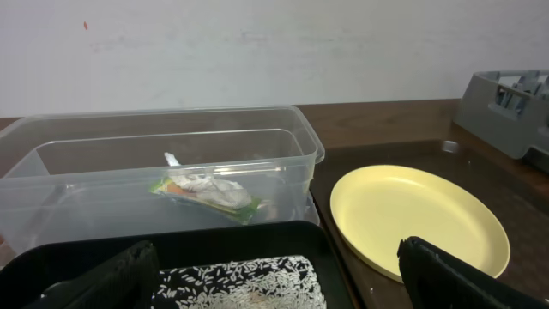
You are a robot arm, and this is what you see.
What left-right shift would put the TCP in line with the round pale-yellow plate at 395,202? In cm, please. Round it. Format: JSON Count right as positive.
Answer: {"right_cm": 15}
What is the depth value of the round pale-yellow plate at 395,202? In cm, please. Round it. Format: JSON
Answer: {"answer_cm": 35}
